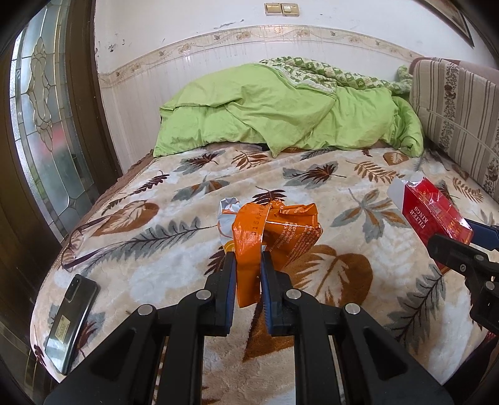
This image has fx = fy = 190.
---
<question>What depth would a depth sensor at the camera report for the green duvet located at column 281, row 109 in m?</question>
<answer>0.533 metres</answer>
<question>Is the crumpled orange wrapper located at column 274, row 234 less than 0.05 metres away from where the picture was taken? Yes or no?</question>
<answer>No</answer>
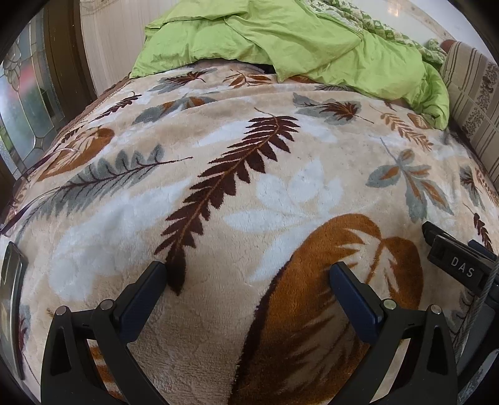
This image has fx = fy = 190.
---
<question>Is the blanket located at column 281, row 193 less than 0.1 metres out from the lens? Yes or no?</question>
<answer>No</answer>
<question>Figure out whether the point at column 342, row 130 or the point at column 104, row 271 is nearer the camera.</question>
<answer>The point at column 104, row 271</answer>
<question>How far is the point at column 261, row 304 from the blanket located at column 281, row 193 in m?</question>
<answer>0.085 metres</answer>
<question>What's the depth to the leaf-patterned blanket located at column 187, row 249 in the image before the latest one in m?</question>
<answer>0.258 metres</answer>
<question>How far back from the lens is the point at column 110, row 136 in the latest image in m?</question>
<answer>0.206 metres</answer>
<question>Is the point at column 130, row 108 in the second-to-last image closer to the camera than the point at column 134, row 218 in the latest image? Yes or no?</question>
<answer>No</answer>
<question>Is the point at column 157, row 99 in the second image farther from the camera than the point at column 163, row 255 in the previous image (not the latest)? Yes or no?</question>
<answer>Yes</answer>
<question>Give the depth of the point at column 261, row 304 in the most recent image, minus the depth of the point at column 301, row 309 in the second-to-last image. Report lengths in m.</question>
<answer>0.027 metres</answer>
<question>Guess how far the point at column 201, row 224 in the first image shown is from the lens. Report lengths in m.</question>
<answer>0.309 metres</answer>
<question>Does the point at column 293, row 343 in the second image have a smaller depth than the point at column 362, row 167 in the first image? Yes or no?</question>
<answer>Yes</answer>
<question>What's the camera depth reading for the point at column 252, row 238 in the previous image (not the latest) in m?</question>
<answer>0.107 metres</answer>
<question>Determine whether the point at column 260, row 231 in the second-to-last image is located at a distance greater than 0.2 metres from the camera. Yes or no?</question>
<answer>No</answer>
